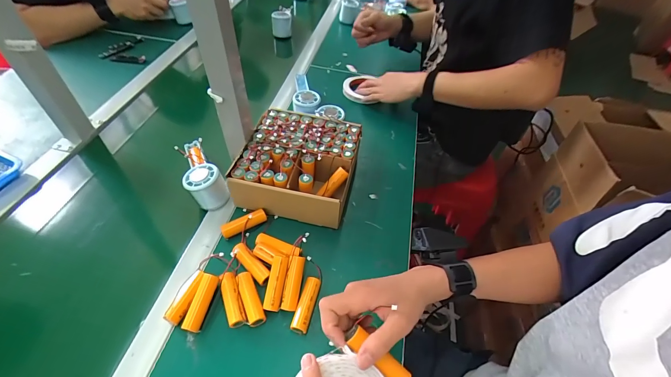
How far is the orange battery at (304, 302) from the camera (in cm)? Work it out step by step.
Opposite edges: (314, 277), (297, 332)
Real size ≈ 7.9 cm
Size in the image = sqrt((314 - 297)^2 + (332 - 277)^2) = 58 px
Focal length ≈ 320 px
Distance from the camera = focal length * real size / size in the image = 320 * 7.9 / 58 = 43.6 cm
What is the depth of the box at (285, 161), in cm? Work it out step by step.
Opposite edges: (229, 167), (348, 195)
Real size ≈ 21.6 cm
Size in the image = sqrt((348 - 229)^2 + (195 - 167)^2) = 122 px
Distance from the camera = focal length * real size / size in the image = 320 * 21.6 / 122 = 56.7 cm
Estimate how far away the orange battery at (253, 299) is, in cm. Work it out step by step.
Opposite edges: (241, 272), (258, 325)
Real size ≈ 7.5 cm
Size in the image = sqrt((258 - 241)^2 + (325 - 272)^2) = 56 px
Distance from the camera = focal length * real size / size in the image = 320 * 7.5 / 56 = 42.9 cm
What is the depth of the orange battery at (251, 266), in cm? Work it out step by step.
Opposite edges: (235, 245), (266, 279)
Real size ≈ 6.7 cm
Size in the image = sqrt((266 - 235)^2 + (279 - 245)^2) = 46 px
Distance from the camera = focal length * real size / size in the image = 320 * 6.7 / 46 = 46.6 cm
